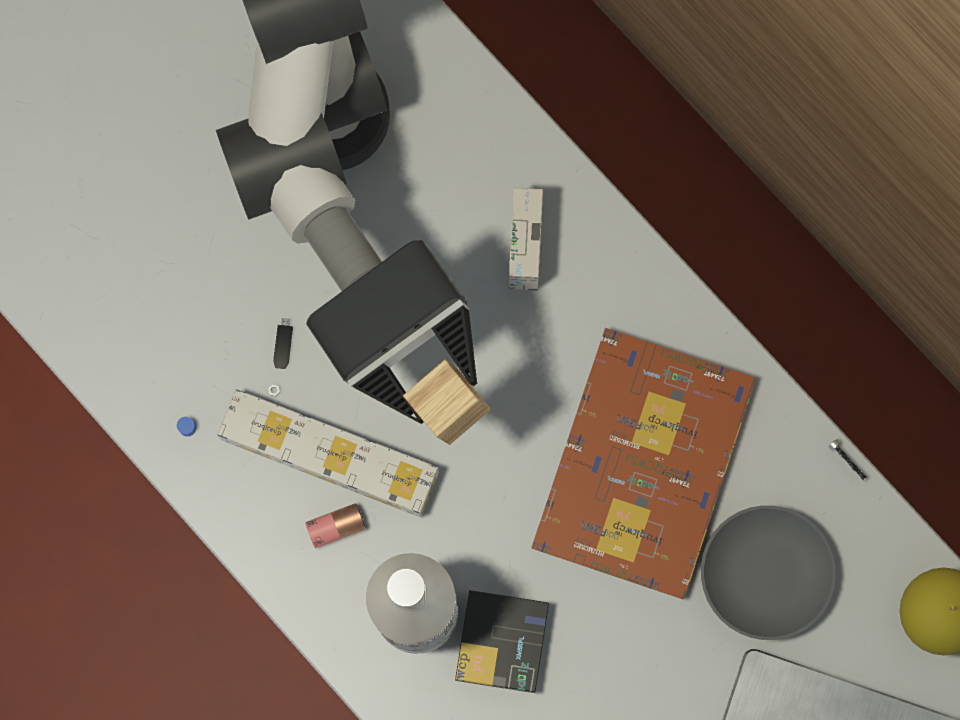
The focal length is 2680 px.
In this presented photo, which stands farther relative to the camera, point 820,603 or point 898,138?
point 898,138

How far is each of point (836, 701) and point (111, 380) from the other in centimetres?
73.0

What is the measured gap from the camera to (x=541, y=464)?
2.478 metres

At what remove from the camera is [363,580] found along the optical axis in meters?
2.462

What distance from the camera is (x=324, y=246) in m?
2.277

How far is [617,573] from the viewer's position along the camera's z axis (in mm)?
2443

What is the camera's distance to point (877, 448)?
313.8 centimetres

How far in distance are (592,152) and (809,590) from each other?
89.1 cm

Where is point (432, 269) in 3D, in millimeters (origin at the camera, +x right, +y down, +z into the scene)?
(-40, -76, 2247)

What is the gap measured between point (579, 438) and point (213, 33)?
0.522 m

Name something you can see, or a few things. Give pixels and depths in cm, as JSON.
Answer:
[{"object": "box", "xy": [328, 453], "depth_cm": 244.1}, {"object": "battery", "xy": [335, 525], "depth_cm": 244.4}]

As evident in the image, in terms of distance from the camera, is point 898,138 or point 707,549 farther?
point 898,138

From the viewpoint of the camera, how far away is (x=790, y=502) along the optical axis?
2471 mm

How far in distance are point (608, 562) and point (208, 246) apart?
18.79 inches

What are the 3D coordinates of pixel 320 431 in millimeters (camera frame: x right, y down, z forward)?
(-146, 65, 2444)

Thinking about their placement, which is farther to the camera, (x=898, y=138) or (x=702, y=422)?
(x=898, y=138)

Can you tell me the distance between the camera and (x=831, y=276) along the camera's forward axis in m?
3.171

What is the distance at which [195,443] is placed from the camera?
8.147 ft
